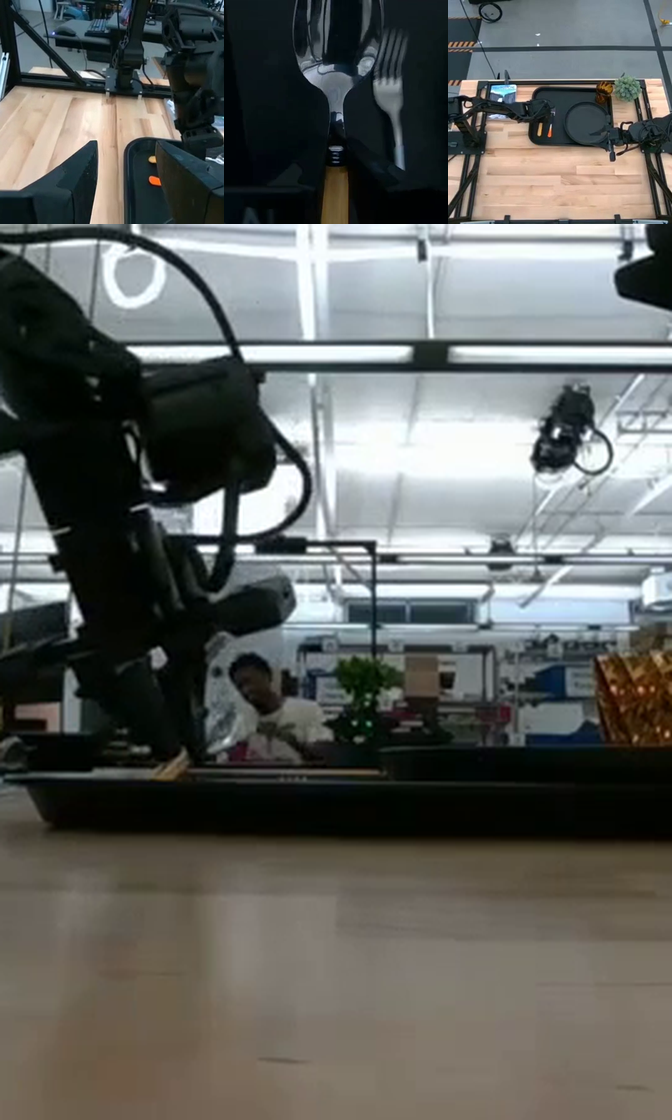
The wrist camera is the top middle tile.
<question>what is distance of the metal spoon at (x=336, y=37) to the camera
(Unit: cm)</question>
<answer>~8.3 centimetres</answer>
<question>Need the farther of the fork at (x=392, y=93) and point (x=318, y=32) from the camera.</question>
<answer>The fork at (x=392, y=93)</answer>
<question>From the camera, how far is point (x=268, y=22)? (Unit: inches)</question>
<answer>~4.8 inches</answer>
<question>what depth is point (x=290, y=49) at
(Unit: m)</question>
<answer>~0.125 metres</answer>
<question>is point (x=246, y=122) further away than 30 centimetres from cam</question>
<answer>No</answer>
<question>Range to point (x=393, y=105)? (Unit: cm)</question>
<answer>~14.4 centimetres</answer>
